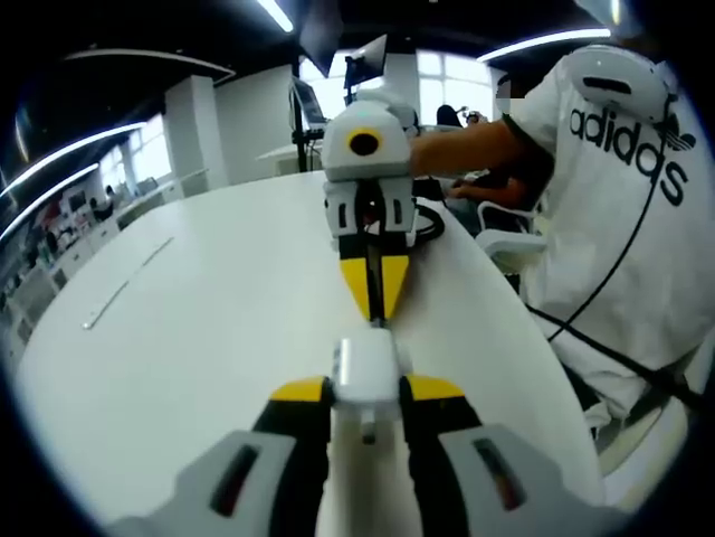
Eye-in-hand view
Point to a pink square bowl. I don't see any pink square bowl in this image.
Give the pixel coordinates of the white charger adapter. <366, 373>
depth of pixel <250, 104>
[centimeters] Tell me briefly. Approximately 377.1 cm.
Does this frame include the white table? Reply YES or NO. YES
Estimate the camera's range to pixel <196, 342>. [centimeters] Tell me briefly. Close to 16.8 cm.
